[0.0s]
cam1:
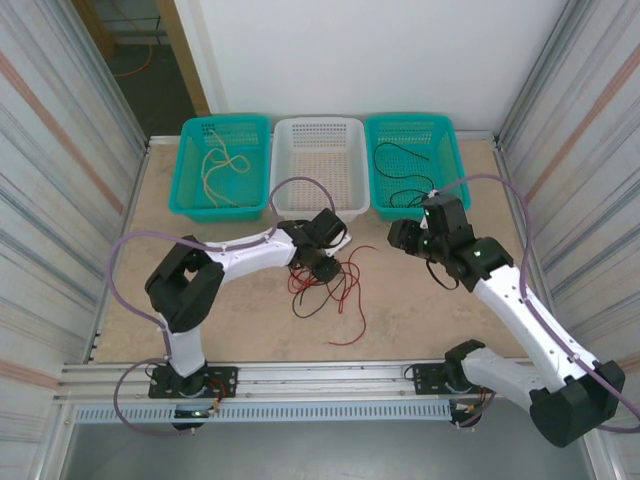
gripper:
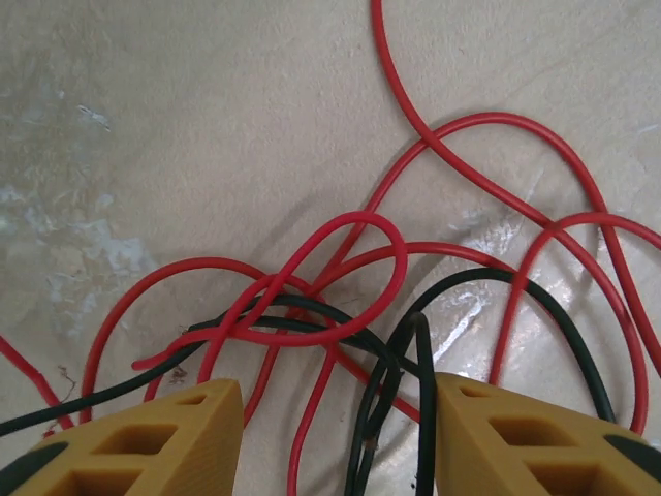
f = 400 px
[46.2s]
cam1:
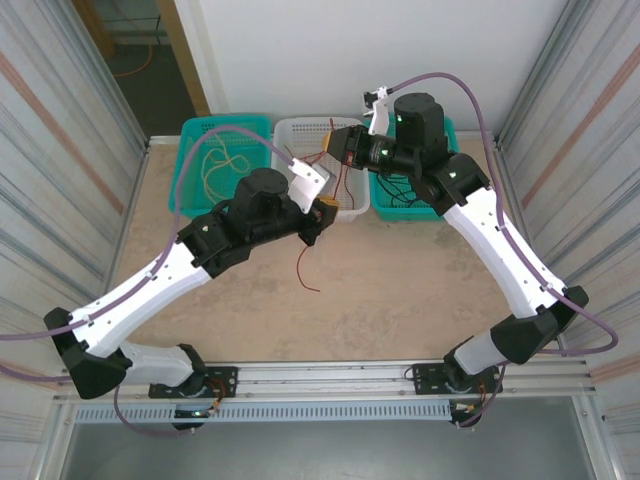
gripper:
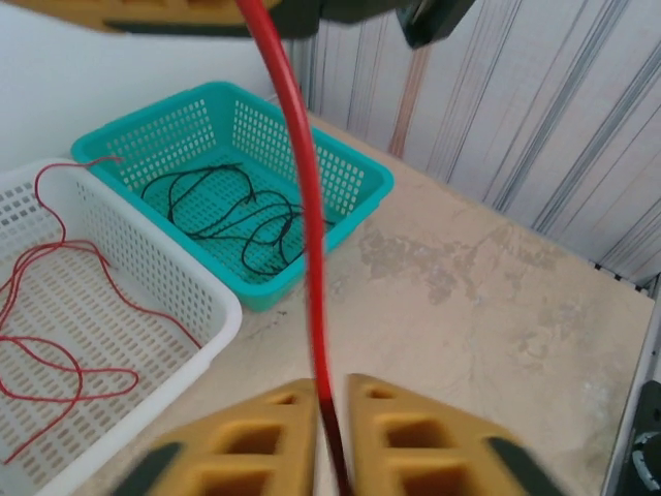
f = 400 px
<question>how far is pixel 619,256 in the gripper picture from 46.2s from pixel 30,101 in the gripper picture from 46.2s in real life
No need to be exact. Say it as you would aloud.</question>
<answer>Eighty-nine centimetres.</answer>
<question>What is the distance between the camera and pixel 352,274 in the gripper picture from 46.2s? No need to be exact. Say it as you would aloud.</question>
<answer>Fifty-five centimetres.</answer>
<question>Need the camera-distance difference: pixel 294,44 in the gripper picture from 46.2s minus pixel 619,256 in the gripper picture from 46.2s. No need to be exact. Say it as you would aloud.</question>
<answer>Sixteen centimetres.</answer>
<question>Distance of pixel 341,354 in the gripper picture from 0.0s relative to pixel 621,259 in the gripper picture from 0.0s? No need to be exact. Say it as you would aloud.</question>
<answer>Nine centimetres.</answer>
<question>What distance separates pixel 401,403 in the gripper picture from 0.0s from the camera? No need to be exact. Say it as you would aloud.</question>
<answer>Twelve centimetres.</answer>
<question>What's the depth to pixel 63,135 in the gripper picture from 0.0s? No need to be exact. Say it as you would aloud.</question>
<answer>Twelve centimetres.</answer>
